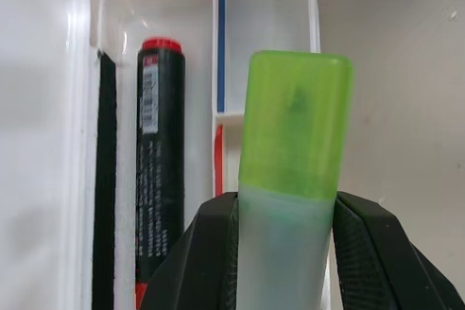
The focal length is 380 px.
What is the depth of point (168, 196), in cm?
14.7
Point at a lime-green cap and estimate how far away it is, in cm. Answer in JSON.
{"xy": [297, 94], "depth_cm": 9.0}
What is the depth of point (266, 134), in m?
0.09
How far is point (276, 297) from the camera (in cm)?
9.7
